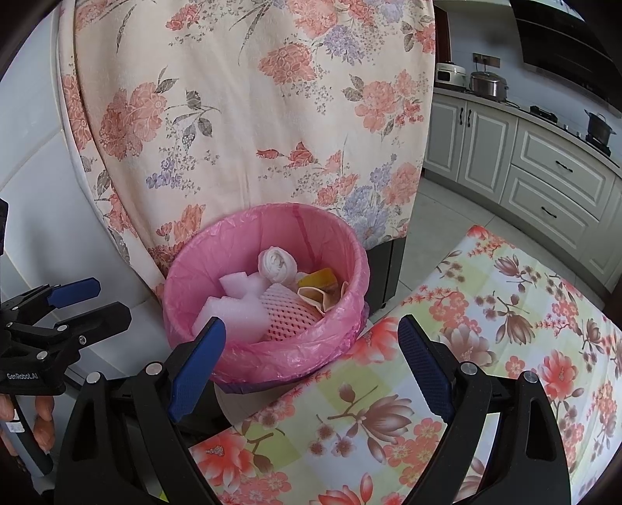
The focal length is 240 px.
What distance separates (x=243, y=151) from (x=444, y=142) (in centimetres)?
169.6

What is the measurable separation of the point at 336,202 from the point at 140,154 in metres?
0.348

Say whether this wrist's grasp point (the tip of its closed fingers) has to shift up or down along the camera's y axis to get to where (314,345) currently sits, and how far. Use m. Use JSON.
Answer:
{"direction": "down", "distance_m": 0.032}

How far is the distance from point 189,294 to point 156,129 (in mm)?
222

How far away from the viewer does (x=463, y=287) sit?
283mm

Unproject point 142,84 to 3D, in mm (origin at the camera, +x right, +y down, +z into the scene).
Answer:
(-199, -203, 171)

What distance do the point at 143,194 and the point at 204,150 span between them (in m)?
0.108

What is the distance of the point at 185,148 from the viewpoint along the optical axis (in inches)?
10.72

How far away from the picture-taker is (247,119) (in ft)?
0.987

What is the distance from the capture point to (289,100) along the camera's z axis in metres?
0.300

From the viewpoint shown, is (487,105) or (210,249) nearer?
(210,249)

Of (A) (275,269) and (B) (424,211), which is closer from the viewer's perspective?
(A) (275,269)

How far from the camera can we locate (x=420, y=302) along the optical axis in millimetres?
279

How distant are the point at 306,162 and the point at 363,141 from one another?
0.454 ft

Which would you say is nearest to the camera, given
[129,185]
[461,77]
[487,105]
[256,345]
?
[256,345]

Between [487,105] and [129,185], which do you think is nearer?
[129,185]

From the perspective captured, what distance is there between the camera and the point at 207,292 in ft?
1.105

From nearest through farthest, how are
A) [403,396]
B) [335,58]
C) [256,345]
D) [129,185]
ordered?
[256,345] < [403,396] < [129,185] < [335,58]

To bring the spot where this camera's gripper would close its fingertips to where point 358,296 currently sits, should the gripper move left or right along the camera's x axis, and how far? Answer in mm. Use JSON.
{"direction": "right", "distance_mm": 40}

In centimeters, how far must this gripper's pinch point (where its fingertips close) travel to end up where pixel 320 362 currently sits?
8.1

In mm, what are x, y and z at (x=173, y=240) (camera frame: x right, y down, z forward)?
(-193, -23, 293)

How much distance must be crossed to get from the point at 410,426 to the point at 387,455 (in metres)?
0.037

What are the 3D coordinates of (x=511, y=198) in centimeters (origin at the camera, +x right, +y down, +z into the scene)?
(132.3, -38.9, 115.6)

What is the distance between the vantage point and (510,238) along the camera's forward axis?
3.834 ft

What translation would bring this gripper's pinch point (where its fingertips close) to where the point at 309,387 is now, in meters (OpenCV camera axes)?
(-0.004, 0.100, 0.094)

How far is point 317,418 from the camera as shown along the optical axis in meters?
0.197

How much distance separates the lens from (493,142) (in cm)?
108.8
